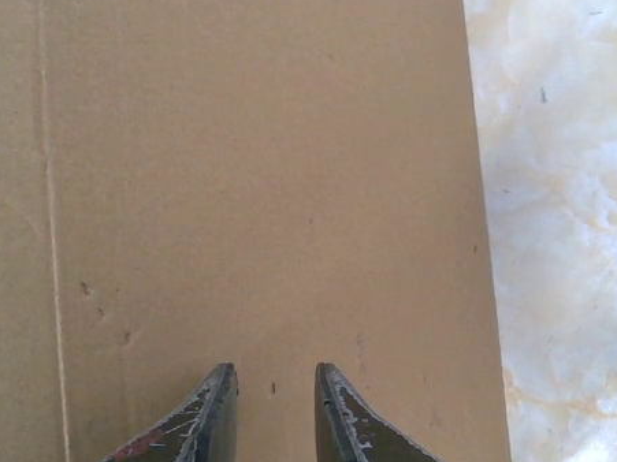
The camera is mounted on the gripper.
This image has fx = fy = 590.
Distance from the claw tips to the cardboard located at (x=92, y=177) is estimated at 6.5 cm.
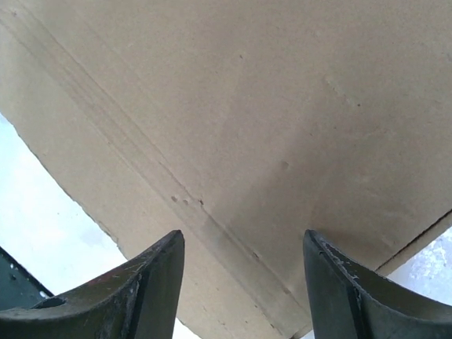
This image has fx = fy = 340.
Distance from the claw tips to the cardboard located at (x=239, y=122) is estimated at 5.3 cm.
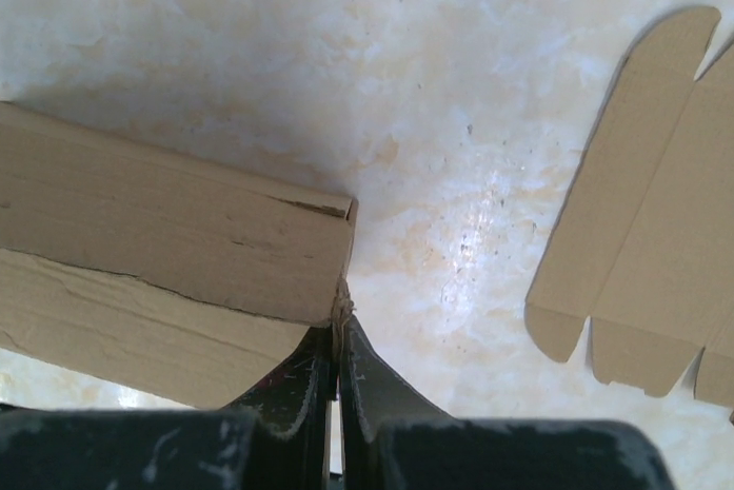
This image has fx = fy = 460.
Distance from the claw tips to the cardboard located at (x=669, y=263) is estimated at 29.5 cm.
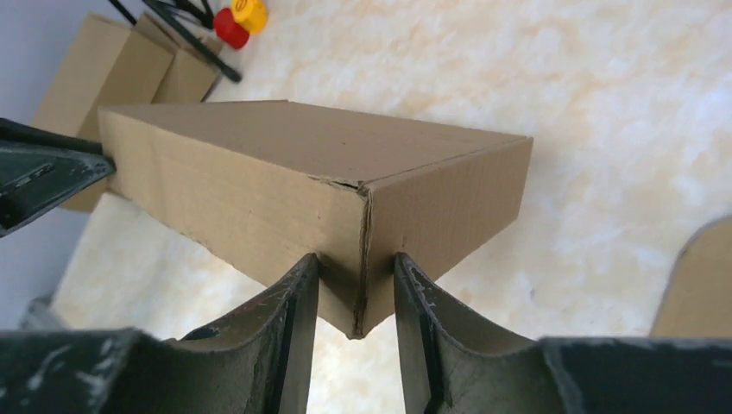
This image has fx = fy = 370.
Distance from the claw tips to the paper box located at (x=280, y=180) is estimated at 4.4 cm.
